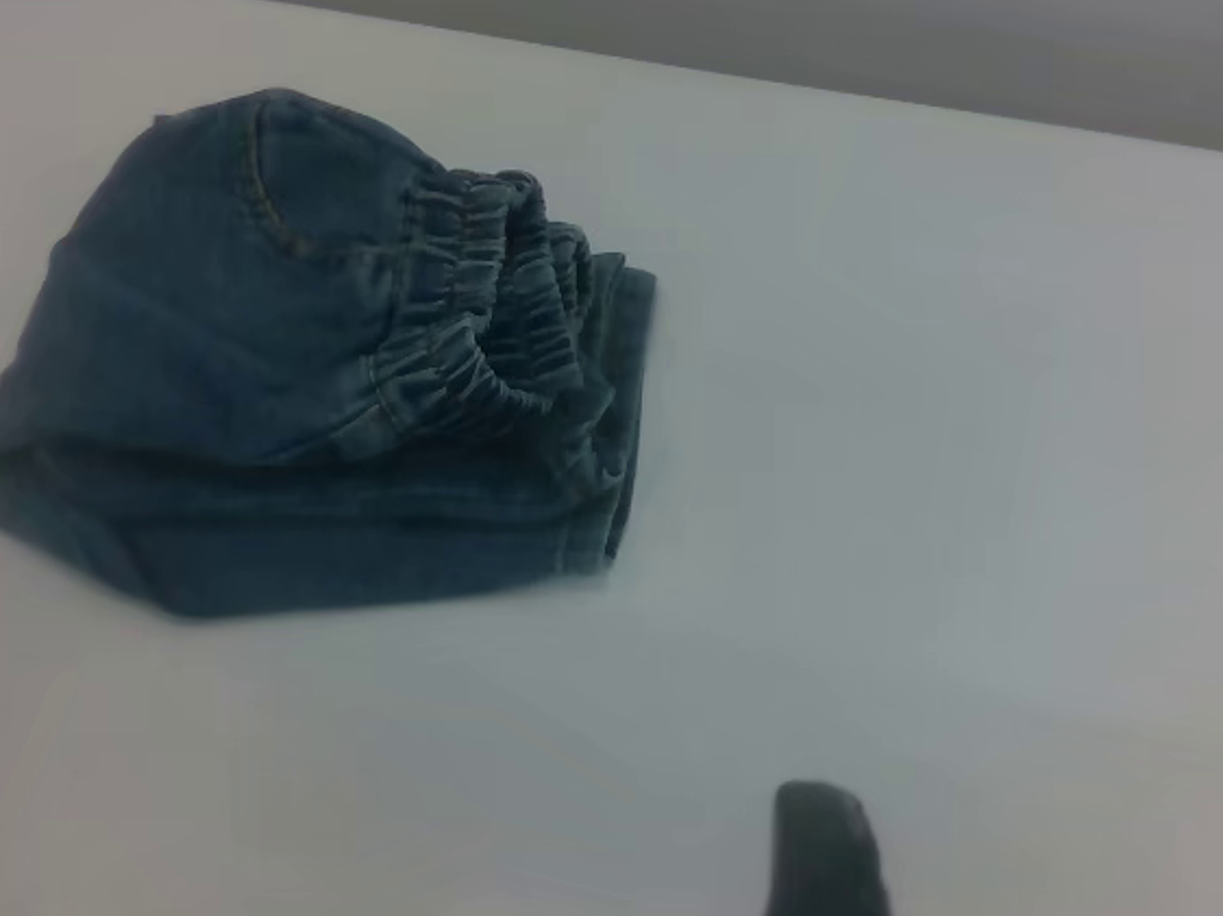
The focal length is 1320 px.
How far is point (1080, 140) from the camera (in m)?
0.723
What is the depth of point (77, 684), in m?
0.512
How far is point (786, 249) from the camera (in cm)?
66.7
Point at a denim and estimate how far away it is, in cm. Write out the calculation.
Position in the image: (323, 370)
Edge pixels: (44, 284), (630, 493)
Size in the image = √((630 - 44)² + (493 - 284)²) = 622 px
Actual size ≈ 26.5 cm
Distance = focal length × actual size / size in the image = 1320 × 26.5 / 622 = 56.2 cm
